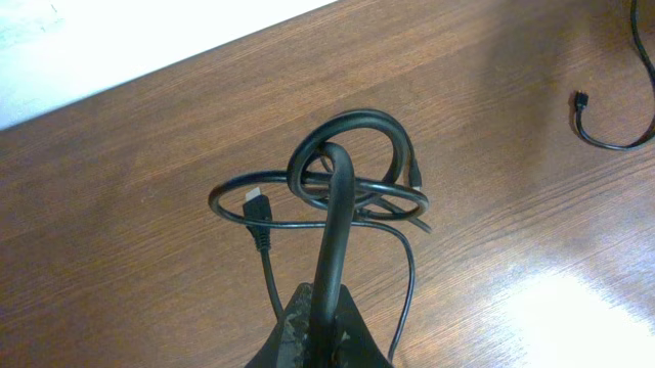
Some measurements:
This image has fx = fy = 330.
Question: Tell me if the spot at pixel (264, 141) is beyond 0.3m from the camera.
Answer: yes

Question: Tell me if the spot at pixel (141, 14) is beyond 0.3m from the camera.
Answer: yes

Question: Tell me if the spot at pixel (230, 81) is beyond 0.3m from the camera.
Answer: yes

Question: Tell me if the spot at pixel (107, 204) is beyond 0.22m from the camera.
Answer: yes

Question: Tell me if the spot at pixel (631, 89) is beyond 0.2m from the camera.
Answer: yes

Question: Tell me if the spot at pixel (605, 249) is beyond 0.3m from the camera.
Answer: yes

Question: What's the camera depth reading for the spot at pixel (547, 270)? (Unit: m)
Answer: 0.436m

Question: How much is the distance from the spot at pixel (605, 249) to the spot at pixel (230, 81)? (Unit: m)
Answer: 0.567m

